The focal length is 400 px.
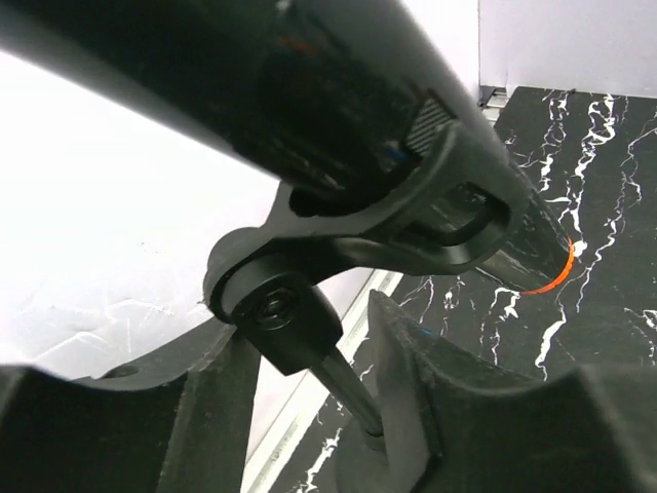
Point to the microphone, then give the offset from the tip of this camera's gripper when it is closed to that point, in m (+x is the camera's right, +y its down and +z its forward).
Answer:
(339, 82), offset (0.005, -0.046, -0.083)

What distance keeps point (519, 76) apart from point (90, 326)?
0.585m

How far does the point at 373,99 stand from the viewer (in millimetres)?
70

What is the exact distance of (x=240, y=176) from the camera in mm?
280

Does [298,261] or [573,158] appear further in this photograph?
[573,158]

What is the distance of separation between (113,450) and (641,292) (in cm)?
42.5

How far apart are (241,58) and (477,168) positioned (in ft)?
0.172

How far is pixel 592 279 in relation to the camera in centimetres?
36.5

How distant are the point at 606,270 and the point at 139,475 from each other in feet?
1.389

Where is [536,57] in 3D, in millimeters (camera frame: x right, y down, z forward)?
(278, -249, 514)

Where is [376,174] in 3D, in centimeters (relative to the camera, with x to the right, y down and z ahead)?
(1.1, -1.5, 7.9)

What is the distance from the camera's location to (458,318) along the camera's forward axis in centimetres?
38.1

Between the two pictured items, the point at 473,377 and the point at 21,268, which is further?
the point at 21,268

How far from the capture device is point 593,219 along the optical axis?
0.400 meters

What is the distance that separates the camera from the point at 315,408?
370mm

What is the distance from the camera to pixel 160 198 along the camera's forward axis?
0.782ft

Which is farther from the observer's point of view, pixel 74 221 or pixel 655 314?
pixel 655 314

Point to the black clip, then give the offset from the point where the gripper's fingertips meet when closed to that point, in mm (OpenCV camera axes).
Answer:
[411,221], offset (20, -24, -66)

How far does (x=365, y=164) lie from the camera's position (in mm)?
77
